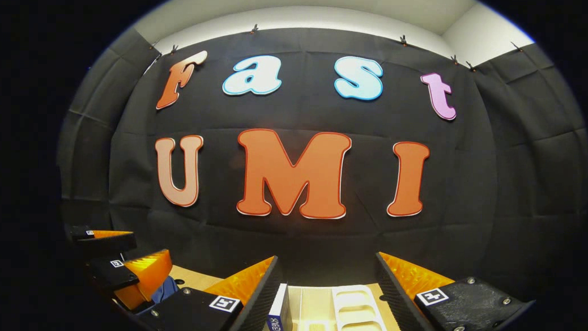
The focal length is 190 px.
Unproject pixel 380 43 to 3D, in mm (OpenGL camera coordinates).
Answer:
(377, 682, -616)

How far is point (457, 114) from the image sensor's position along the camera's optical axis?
54.1cm

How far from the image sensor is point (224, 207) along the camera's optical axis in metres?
0.610

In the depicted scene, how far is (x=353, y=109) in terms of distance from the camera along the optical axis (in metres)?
0.580

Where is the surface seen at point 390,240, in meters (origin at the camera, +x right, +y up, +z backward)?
(0.342, -0.307, -0.540)

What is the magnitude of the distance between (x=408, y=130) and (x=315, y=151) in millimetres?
355

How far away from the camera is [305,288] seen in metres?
0.385

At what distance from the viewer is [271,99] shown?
24.33 inches

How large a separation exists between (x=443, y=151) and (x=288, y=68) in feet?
2.341

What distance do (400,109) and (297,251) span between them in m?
0.705

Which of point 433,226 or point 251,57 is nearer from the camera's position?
point 433,226

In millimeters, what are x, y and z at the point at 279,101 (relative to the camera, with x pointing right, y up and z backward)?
(-57, 258, -613)

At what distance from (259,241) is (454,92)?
115.3 centimetres

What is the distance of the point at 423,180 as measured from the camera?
0.536 m

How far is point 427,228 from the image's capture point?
20.55 inches

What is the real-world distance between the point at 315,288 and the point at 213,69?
0.978 m

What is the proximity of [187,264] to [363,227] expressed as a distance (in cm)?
76.6

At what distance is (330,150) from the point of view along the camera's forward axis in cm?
56.6

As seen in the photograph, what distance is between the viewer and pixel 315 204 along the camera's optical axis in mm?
565

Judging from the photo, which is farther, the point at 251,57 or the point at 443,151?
the point at 251,57
